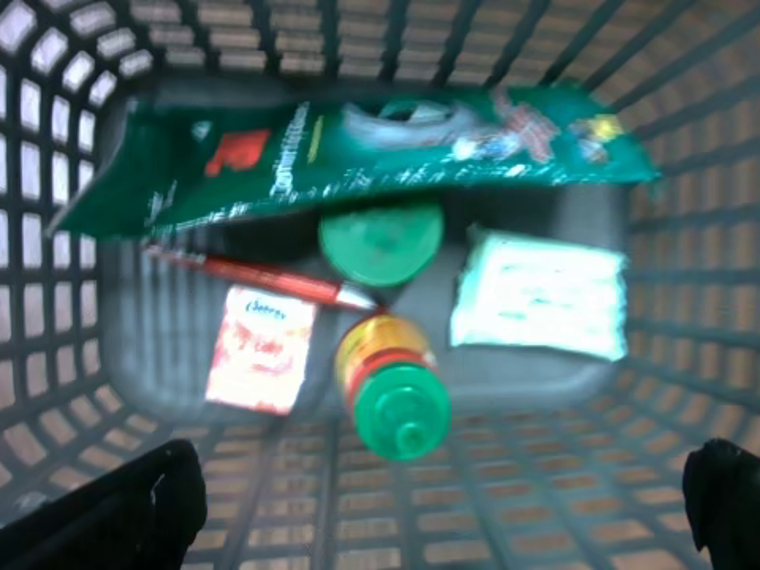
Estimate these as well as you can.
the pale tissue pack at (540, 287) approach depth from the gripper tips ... 242 millimetres.
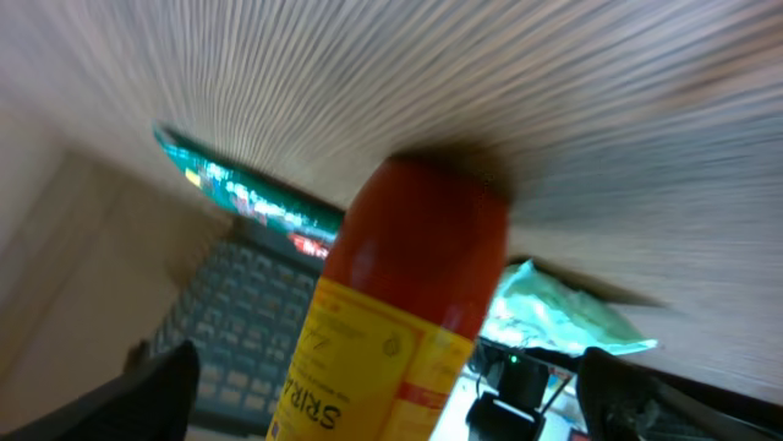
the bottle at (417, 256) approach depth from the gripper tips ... 31 millimetres.
